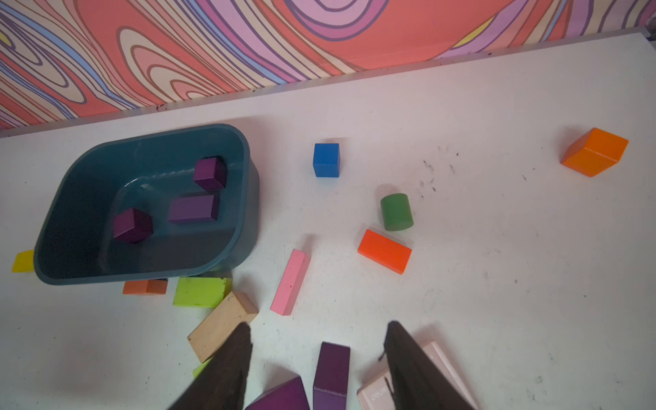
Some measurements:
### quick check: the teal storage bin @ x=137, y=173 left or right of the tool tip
left

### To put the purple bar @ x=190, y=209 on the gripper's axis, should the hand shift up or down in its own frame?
down

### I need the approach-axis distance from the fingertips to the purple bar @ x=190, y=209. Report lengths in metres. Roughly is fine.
0.20

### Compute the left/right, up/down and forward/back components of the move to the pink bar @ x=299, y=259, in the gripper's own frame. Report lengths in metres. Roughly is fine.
left: 0.02; down: 0.07; forward: 0.13

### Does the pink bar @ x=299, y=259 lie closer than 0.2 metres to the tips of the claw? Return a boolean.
True

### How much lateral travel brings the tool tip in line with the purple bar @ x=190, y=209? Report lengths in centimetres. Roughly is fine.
left: 17

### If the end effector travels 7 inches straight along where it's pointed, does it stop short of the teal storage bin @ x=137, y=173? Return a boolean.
True

